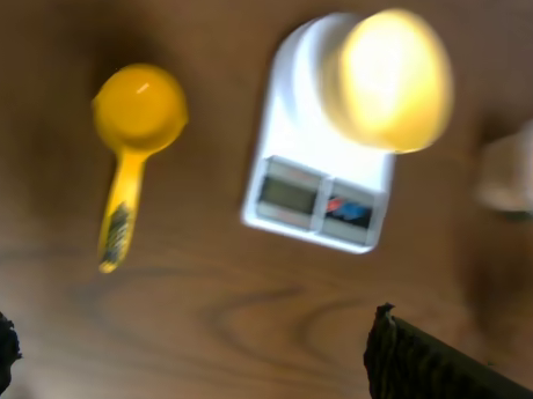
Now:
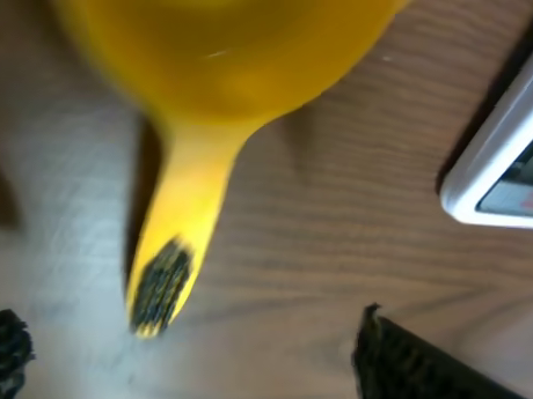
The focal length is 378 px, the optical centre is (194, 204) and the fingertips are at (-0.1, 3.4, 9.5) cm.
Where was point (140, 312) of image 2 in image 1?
[106, 250]
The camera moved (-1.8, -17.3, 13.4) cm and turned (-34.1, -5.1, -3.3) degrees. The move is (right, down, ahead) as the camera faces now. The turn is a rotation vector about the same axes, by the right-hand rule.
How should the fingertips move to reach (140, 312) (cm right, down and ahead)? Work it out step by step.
Match in image 1: (106, 250)
Lens distortion: small
Corrected for the turn = (106, 250) rotated by (34.1, 5.1, 3.3) degrees = (138, 6)
Shift in y = 6 - 312 = -306 px
Pixels from centre = 6 - 204 = -198 px
Depth = (focal length × move down - pixels from centre × move ahead) / shift = (378 × (-17.3) - (-198) × 13.4) / (-306) = (-6539.4 - (-2653.2)) / (-306) = -3886.2 / (-306) = 12.7 cm
Right of the camera = (x - centre x) × depth / focal length = (140 - 194) × 12.7 / 378 = -1.8 cm
Down from the camera = (y - centre y) × depth / focal length = (312 - 204) × 12.7 / 378 = 3.6 cm
From the fingertips = (right, down, depth) - fingertips = (-1.8, 3.6, 12.7) - (-0.1, 3.4, 9.5) = (-1.7, 0.2, 3.2) cm
Between the fingers? no
